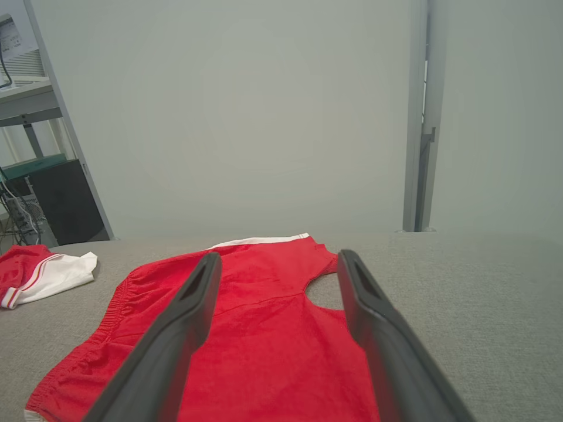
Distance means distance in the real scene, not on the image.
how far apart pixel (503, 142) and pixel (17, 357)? 0.923 m.
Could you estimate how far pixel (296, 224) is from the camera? 0.828 m.
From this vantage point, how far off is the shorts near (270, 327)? 0.278 m.
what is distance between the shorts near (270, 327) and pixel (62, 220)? 1.706 m.
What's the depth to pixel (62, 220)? 1.516 m.
